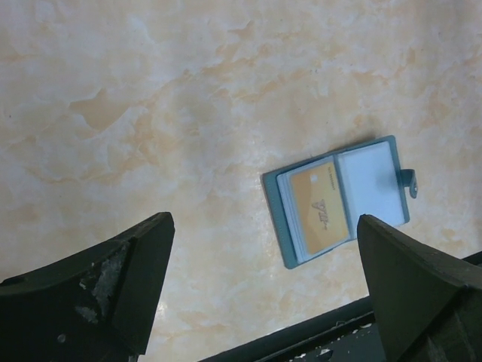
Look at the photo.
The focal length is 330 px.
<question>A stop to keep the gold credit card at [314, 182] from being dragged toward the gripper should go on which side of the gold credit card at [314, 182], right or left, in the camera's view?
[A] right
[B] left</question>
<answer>[B]</answer>
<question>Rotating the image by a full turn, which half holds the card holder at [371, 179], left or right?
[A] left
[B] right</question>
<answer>[B]</answer>
